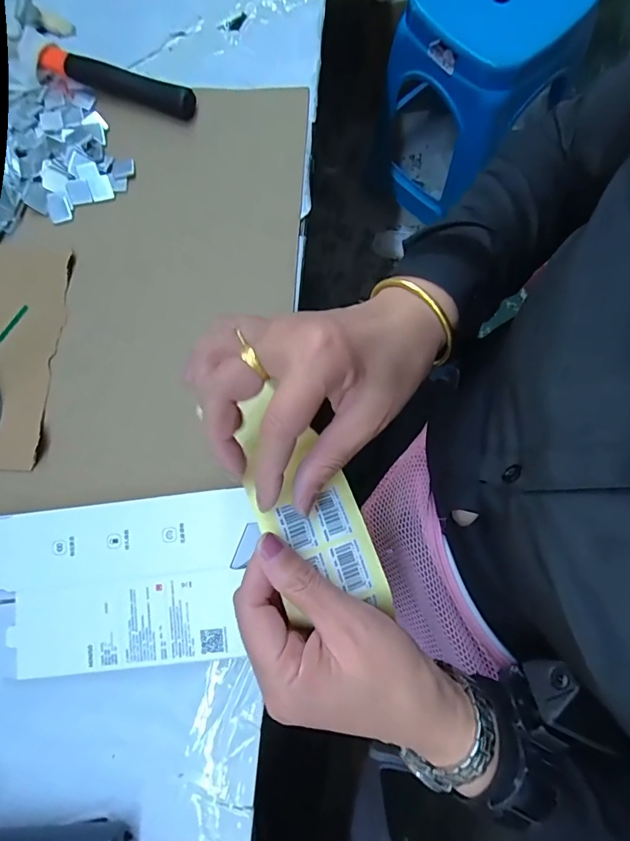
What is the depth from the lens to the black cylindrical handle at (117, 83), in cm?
43.2
